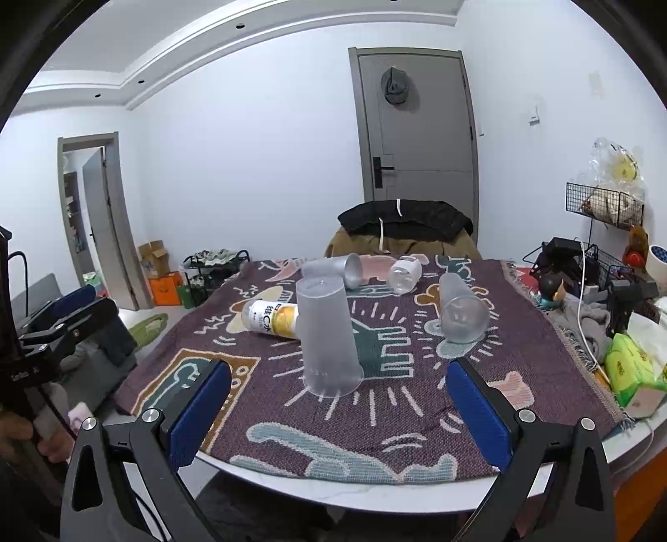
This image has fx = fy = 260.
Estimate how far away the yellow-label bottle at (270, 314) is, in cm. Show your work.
Actual span ~ 5.9 cm
Endpoints: (268, 334), (272, 301)
Span in the image = sqrt((272 - 268)**2 + (334 - 301)**2) = 33 px
Distance = focal length * actual span / span in the image = 260 * 5.9 / 33 = 46.5 cm
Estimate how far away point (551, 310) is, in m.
0.398
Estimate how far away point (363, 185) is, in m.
1.805
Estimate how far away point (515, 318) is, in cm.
41.6
